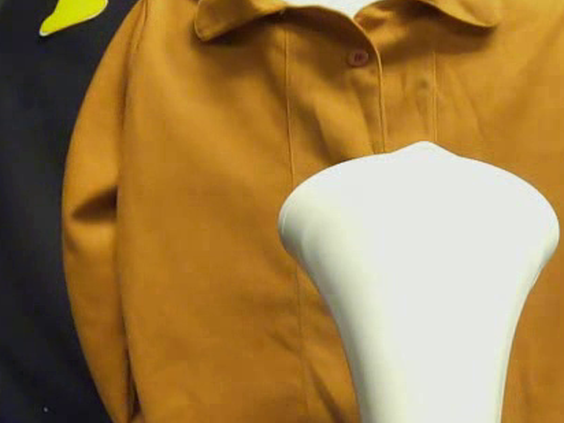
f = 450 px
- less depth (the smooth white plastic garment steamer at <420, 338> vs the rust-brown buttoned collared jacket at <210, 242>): smooth white plastic garment steamer
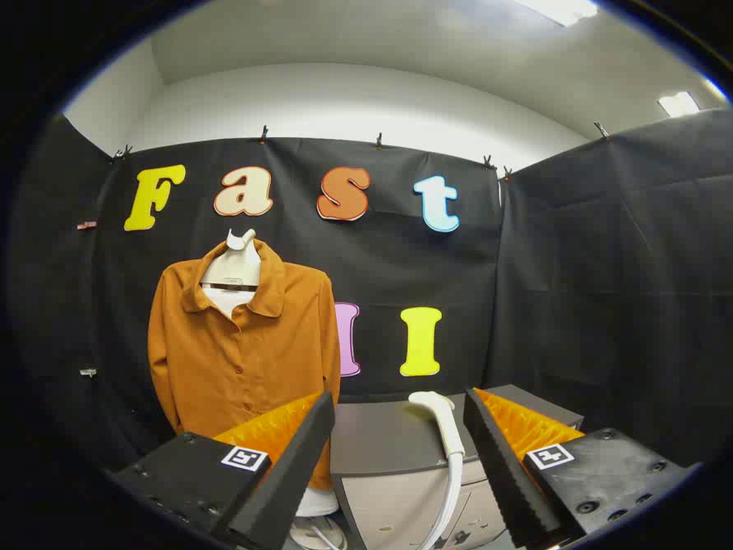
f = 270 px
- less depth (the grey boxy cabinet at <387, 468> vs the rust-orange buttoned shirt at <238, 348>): grey boxy cabinet
